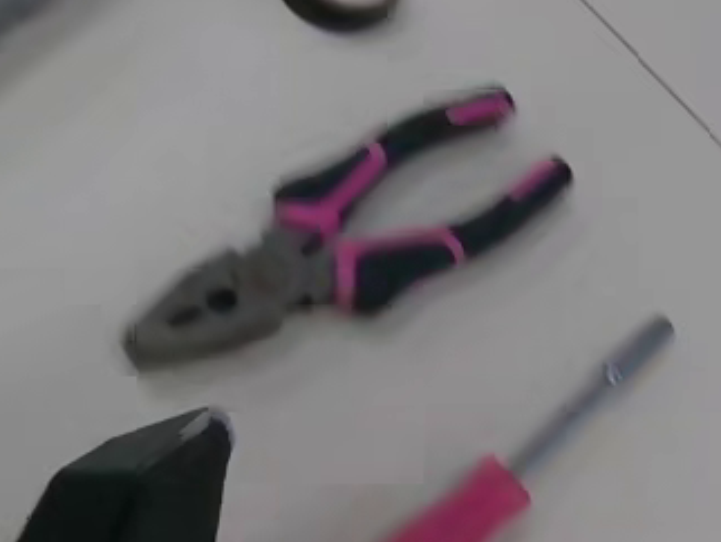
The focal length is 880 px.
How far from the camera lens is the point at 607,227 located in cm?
29.0

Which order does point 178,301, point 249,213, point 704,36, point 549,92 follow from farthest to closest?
point 704,36 > point 549,92 > point 249,213 > point 178,301

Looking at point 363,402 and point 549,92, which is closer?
point 363,402

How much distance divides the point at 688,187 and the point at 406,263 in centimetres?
12.3

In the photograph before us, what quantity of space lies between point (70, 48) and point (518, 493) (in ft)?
0.596

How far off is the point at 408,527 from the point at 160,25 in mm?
172

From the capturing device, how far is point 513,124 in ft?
0.986

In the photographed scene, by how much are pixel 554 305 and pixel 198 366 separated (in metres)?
0.110

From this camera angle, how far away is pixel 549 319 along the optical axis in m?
0.268

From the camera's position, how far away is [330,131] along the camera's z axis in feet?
0.924

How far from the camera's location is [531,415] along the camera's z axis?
0.251 metres

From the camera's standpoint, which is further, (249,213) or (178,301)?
(249,213)

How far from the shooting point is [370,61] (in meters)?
0.299

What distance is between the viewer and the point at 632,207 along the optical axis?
0.297 metres

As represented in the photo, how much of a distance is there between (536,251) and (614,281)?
0.092 feet

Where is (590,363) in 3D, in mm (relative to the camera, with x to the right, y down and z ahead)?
(71, 29, 264)

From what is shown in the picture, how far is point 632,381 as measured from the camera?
26.4cm

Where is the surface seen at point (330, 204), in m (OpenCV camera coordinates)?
(-0.008, -0.018, 0.252)

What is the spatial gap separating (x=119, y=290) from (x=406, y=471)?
0.092 meters

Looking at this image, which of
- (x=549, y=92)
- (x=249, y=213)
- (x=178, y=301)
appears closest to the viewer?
(x=178, y=301)

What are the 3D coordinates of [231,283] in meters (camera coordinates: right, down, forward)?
(-0.034, 0.004, 0.235)

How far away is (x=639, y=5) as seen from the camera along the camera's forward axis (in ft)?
1.135

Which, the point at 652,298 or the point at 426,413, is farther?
the point at 652,298
